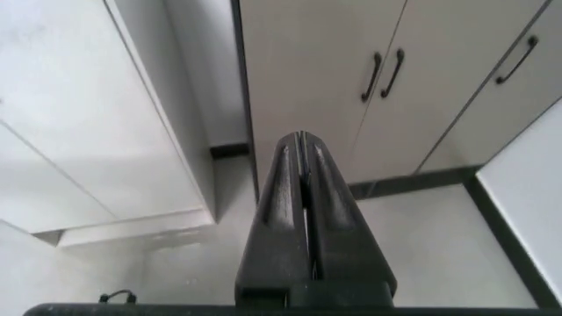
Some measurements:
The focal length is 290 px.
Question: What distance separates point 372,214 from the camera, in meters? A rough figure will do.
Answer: 1.09 meters or so.

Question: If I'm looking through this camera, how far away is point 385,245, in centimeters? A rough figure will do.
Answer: Its depth is about 102 centimeters.

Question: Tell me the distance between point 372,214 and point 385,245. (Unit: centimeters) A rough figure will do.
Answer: Estimated: 12 centimeters.

